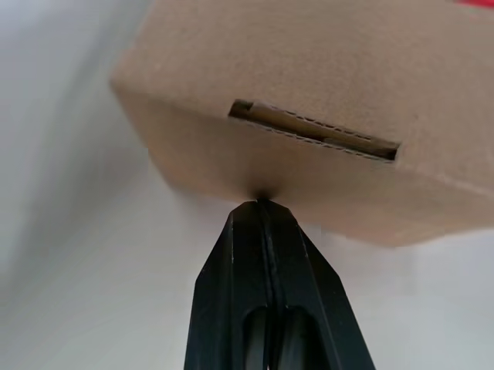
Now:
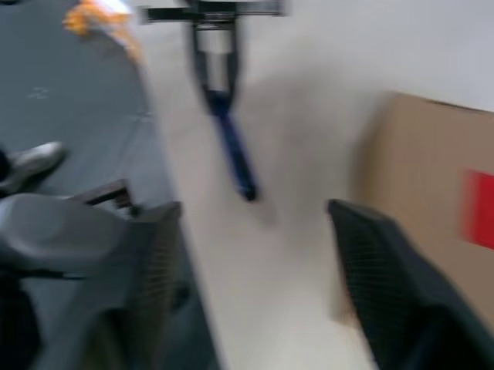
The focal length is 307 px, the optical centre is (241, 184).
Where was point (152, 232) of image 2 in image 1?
on the gripper
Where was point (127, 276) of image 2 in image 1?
on the gripper
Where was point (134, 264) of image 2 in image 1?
on the gripper
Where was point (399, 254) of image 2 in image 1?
on the gripper
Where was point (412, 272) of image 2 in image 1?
on the gripper
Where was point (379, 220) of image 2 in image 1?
on the gripper
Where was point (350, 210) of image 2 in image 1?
on the gripper
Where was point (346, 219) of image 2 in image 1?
on the gripper
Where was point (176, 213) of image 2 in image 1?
on the gripper
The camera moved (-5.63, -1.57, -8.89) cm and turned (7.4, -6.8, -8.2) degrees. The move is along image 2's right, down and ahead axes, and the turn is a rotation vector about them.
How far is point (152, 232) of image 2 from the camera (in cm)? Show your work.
In image 1: it moves with the camera, so can't triangulate
Depth ≈ 7.4 cm
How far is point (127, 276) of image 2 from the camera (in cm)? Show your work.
In image 1: it moves with the camera, so can't triangulate
Depth ≈ 6.1 cm
